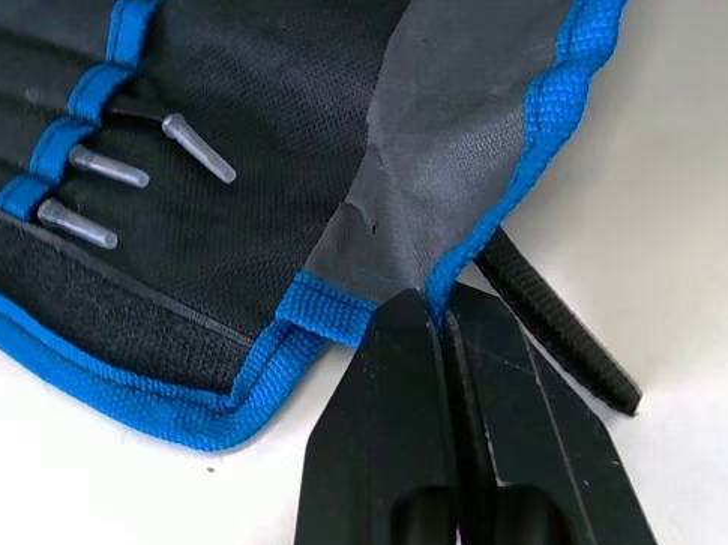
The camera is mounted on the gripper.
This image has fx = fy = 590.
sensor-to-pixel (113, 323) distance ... 145 millimetres
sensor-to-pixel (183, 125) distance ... 155 millimetres
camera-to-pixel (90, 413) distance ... 146 millimetres
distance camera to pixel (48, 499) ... 144 millimetres
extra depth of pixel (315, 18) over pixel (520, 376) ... 86 millimetres
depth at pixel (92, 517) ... 140 millimetres
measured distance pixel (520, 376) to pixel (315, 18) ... 120 millimetres
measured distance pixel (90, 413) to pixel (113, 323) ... 23 millimetres
